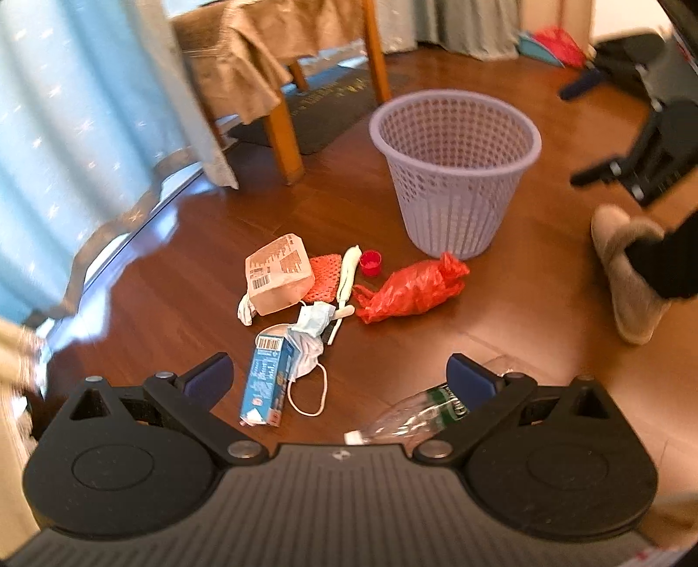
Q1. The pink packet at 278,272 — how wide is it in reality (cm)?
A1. 9.8

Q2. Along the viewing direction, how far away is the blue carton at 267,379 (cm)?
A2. 40.8

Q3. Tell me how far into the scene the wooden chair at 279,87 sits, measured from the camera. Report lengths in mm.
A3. 469

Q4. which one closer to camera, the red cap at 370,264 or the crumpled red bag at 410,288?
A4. crumpled red bag

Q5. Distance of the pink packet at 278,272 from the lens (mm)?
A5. 472

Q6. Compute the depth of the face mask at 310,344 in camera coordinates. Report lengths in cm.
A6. 45.9

